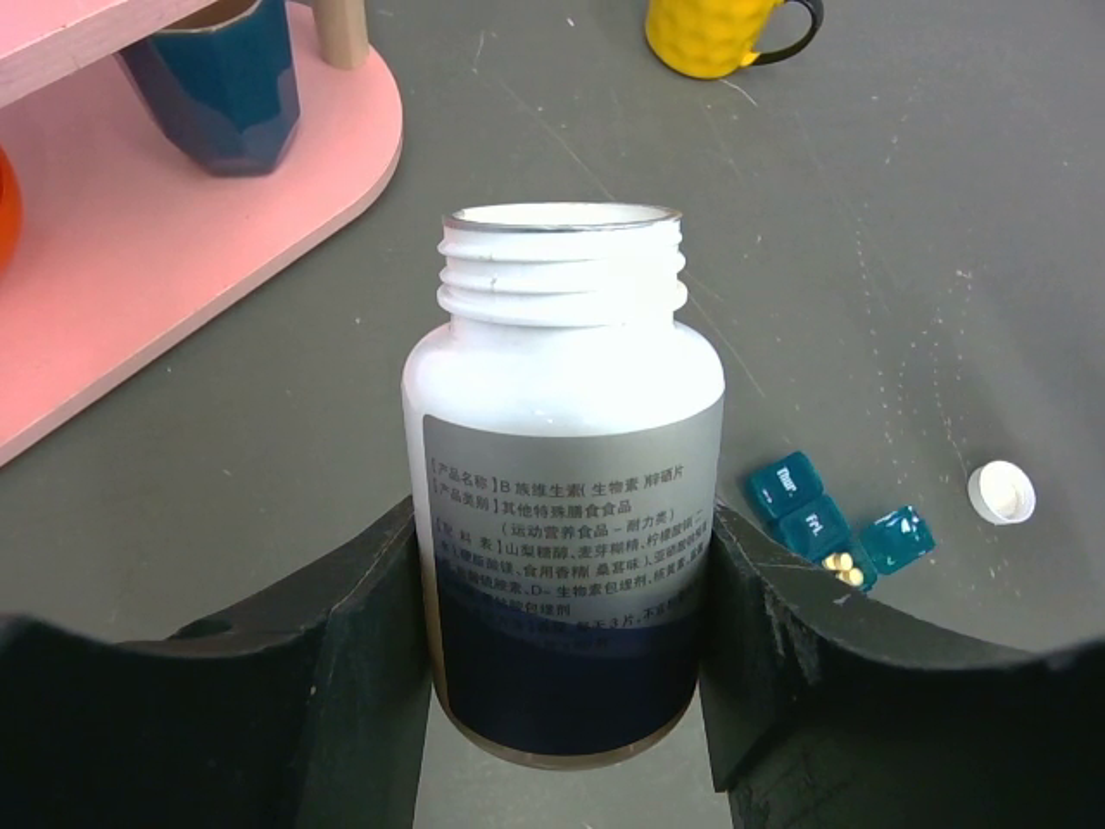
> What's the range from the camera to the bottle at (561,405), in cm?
9.2 cm
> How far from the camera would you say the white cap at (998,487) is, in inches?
17.0 in
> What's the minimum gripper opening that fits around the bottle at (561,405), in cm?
4.8 cm
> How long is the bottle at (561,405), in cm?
9.4 cm
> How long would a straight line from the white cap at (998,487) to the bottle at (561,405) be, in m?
0.444 m
